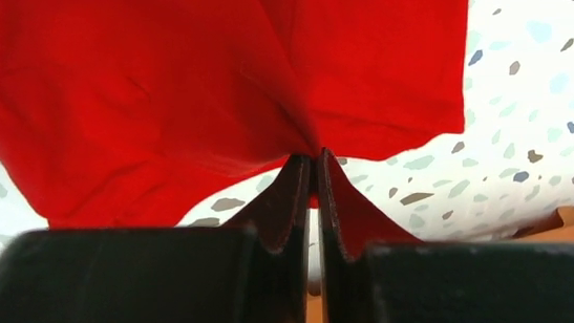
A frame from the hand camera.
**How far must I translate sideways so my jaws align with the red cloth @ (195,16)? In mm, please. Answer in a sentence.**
My estimate is 49 millimeters to the left.

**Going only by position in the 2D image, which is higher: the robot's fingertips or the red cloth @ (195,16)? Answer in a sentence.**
In the 2D image, the red cloth @ (195,16) appears higher than the robot's fingertips.

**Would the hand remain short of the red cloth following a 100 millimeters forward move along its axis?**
no

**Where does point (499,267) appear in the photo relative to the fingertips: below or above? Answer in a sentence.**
Point (499,267) appears below the fingertips in the photo.

